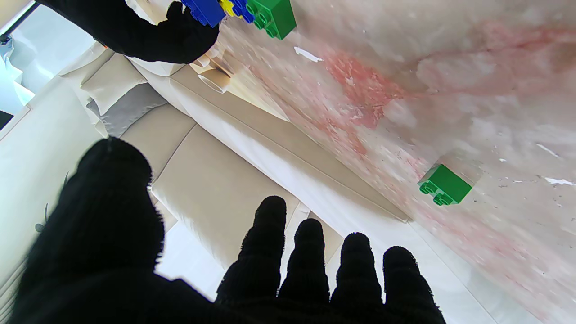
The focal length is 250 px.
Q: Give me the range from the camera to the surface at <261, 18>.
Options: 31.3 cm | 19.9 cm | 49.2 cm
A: 19.9 cm
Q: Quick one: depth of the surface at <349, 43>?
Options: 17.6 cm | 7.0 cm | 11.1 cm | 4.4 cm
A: 17.6 cm
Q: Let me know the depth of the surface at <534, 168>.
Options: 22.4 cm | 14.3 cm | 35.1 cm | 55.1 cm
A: 14.3 cm
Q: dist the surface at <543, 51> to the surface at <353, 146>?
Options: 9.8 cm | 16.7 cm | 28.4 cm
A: 28.4 cm
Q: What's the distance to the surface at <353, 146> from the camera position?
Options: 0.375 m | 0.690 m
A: 0.375 m
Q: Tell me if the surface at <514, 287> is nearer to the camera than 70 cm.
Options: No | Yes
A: Yes
